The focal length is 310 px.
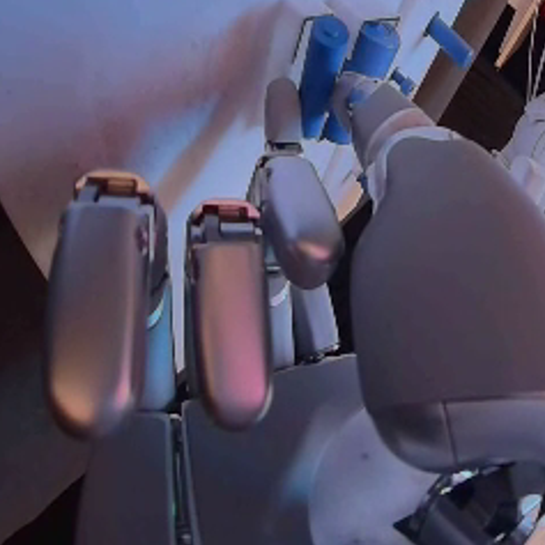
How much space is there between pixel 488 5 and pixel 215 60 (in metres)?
0.473

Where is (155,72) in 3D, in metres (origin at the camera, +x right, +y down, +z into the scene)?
(-0.041, -0.050, 0.091)

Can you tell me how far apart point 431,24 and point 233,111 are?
185 millimetres

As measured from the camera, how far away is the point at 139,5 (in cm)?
7.0

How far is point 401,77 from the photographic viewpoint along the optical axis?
0.690 feet

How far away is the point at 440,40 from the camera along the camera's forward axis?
0.624ft

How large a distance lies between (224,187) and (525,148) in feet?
1.055

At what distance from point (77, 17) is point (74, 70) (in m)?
0.013

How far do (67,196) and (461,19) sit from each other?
1.323 ft

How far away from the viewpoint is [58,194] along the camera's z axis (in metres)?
0.096

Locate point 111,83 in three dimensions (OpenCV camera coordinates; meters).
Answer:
(-0.052, -0.043, 0.083)

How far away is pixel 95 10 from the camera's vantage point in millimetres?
63

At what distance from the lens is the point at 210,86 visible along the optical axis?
0.112 meters

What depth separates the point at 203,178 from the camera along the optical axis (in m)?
0.153

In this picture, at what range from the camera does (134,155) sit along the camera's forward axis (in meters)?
0.109

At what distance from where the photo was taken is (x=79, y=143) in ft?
0.292

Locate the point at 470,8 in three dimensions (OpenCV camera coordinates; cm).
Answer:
(23.6, -25.2, 26.1)

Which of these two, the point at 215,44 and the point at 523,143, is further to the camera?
the point at 523,143

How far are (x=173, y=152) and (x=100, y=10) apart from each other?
6.2 cm
